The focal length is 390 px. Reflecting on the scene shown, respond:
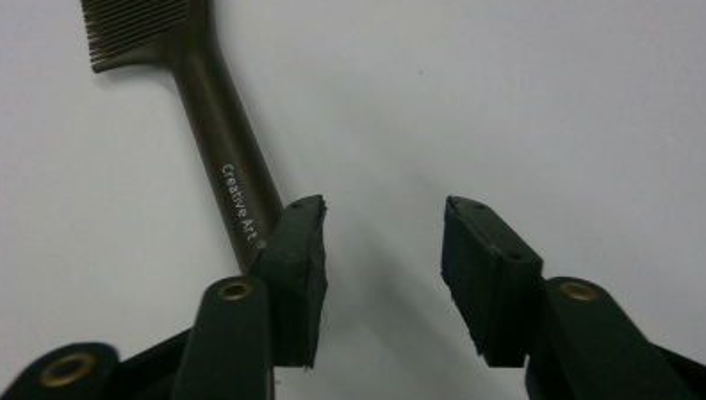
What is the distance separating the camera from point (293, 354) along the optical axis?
73 mm

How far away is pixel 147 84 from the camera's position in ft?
0.476

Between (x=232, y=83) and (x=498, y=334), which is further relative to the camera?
(x=232, y=83)

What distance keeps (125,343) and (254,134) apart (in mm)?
77

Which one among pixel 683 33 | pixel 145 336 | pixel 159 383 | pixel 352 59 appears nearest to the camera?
pixel 159 383

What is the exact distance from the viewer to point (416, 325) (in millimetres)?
128

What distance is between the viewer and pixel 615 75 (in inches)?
6.60

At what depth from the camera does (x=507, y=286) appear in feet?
0.231

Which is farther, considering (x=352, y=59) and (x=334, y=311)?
(x=352, y=59)

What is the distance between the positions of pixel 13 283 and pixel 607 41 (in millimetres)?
246

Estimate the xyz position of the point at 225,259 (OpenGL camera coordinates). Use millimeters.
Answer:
(-42, -20, -128)

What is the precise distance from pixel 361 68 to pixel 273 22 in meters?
0.041

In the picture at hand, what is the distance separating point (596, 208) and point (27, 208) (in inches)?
7.96

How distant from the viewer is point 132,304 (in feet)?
0.399

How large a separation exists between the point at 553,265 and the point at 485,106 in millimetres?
66

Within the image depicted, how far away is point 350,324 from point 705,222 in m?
0.144

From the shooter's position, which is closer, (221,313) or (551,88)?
(221,313)

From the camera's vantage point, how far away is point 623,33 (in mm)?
175

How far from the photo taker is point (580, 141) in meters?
0.156

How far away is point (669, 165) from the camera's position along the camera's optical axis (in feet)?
0.514

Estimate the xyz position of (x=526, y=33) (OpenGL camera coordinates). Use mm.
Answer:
(76, 73, -169)

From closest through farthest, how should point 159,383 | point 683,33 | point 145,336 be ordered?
point 159,383 < point 145,336 < point 683,33

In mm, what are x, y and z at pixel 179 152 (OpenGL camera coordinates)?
(-62, 17, -138)
